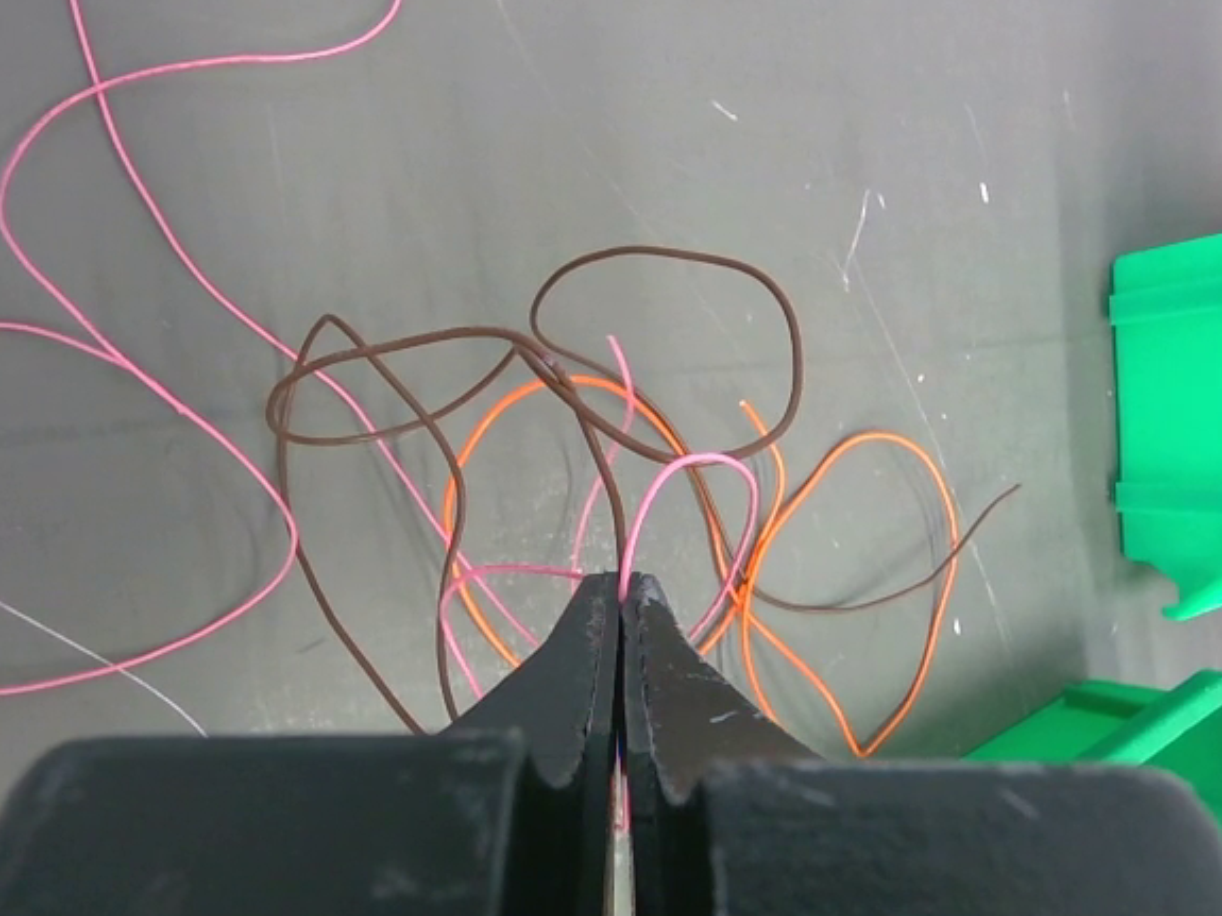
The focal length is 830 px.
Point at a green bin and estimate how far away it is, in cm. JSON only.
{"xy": [1197, 307], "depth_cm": 35.9}
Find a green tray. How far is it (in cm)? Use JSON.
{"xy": [1150, 732], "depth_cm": 31.5}
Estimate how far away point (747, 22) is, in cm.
29.5
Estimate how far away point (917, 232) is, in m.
0.337
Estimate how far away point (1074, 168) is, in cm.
38.4
